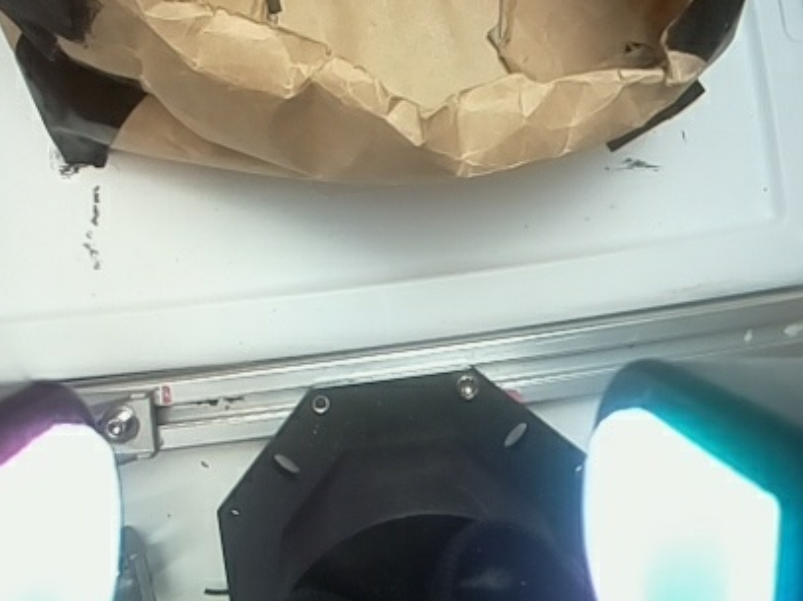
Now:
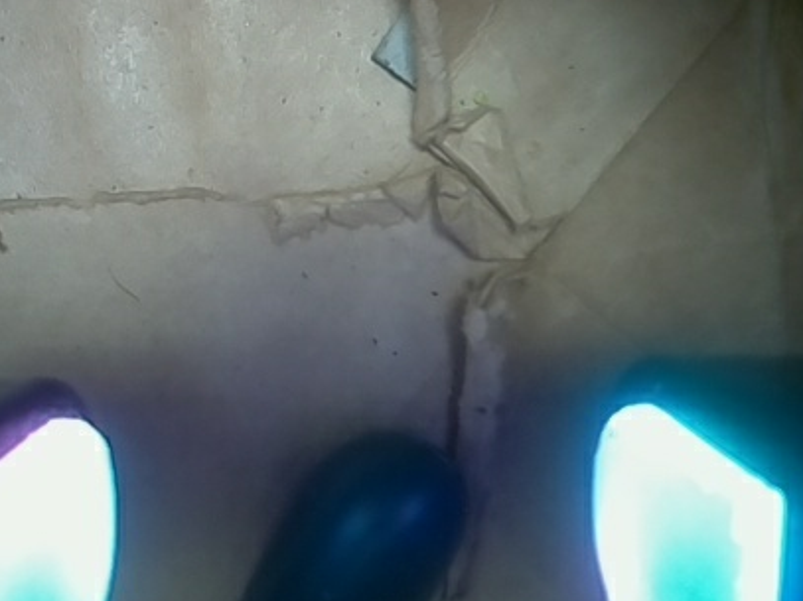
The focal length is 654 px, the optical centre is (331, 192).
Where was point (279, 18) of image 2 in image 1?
out of view
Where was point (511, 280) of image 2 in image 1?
out of view
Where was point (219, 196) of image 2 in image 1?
out of view
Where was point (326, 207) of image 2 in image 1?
out of view
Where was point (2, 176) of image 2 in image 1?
out of view
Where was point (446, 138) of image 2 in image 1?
out of view
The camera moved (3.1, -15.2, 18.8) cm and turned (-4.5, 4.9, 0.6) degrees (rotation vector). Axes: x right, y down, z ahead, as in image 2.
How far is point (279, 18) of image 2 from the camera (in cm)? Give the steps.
Same point in image 1: out of view, so can't triangulate
Estimated depth ≈ 9.5 cm
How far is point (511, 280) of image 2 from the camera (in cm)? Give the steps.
Same point in image 1: out of view, so can't triangulate
Estimated depth ≈ 9.7 cm
